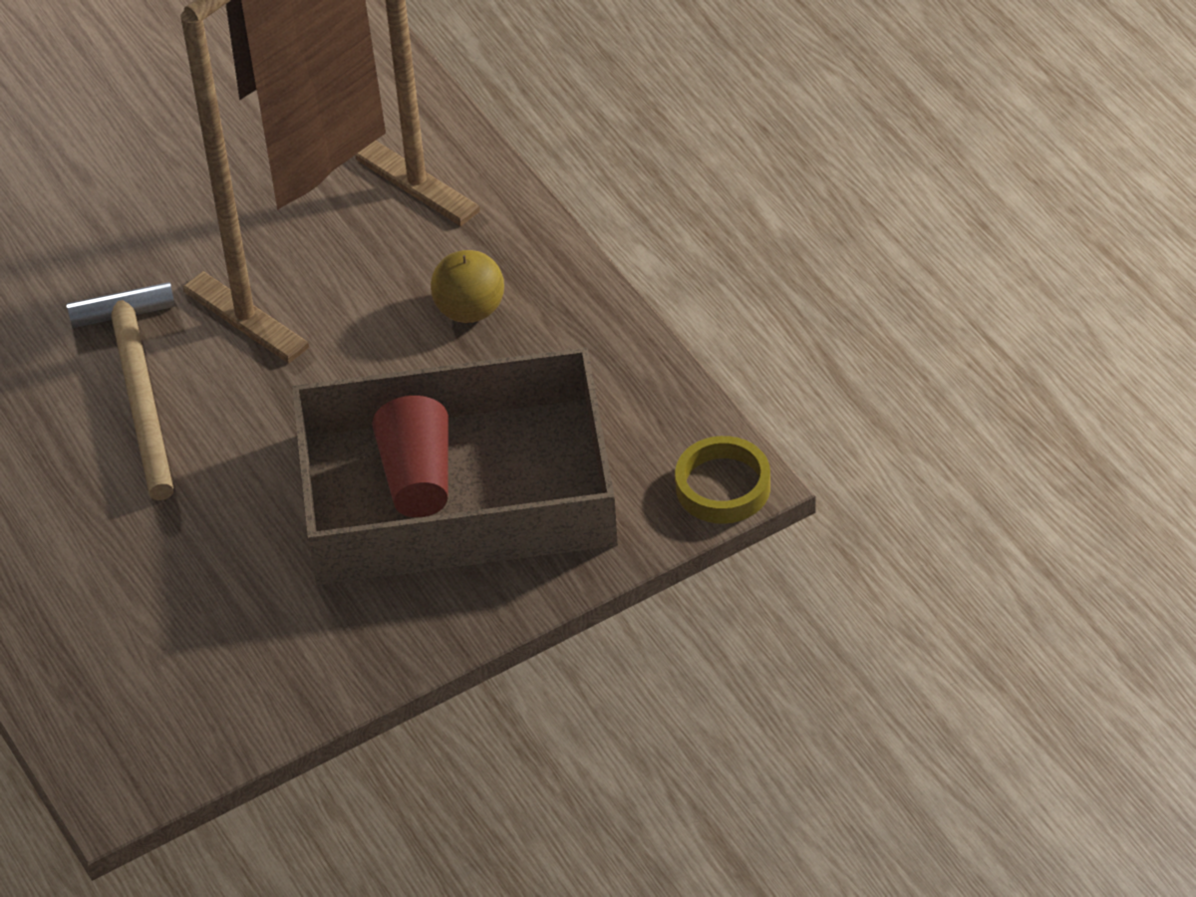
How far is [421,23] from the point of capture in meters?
4.955

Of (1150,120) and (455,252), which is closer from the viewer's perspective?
(455,252)

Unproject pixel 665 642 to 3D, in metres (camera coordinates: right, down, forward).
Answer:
(0.081, 0.233, 4.217)

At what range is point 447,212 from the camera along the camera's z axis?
377.1 cm

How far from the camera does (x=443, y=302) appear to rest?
364.0 cm

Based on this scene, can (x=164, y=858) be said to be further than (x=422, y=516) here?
Yes

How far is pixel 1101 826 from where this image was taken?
158.04 inches

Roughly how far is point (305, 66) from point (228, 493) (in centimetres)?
43.7

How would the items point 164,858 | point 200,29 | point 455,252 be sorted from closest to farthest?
1. point 200,29
2. point 455,252
3. point 164,858

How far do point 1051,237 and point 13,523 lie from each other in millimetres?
1654

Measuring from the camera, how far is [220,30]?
3993mm

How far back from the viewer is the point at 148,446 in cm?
355.3

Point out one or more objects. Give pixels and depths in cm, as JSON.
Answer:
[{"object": "hammer", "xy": [135, 370], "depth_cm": 362.2}, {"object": "cup", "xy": [415, 453], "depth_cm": 346.8}]

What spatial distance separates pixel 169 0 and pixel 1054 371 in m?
1.233

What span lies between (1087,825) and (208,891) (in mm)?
1008

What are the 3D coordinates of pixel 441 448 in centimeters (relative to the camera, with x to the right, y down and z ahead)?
(-15.6, 0.0, 348.7)

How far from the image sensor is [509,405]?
11.769ft

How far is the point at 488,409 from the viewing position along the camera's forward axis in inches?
141.24
